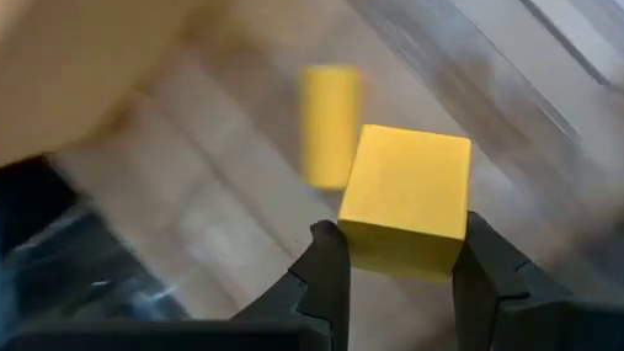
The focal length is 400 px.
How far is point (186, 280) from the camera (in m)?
0.290
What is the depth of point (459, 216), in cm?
9.1
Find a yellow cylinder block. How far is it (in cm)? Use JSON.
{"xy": [330, 123], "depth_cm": 21.4}
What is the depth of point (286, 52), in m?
0.228
